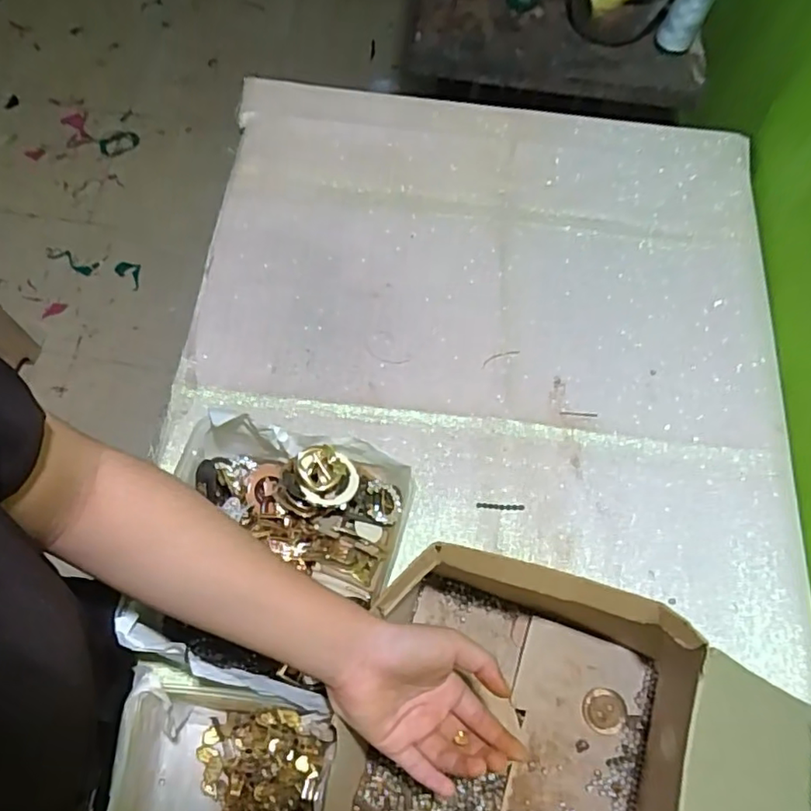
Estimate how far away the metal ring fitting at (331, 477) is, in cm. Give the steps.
Endpoints: (297, 476), (359, 476)
Real size ≈ 5.1 cm
Size in pixels = 359 - 297 = 62 px
Focal length ≈ 600 px
Distance = focal length × real size / size in pixels = 600 × 5.1 / 62 = 49.4 cm
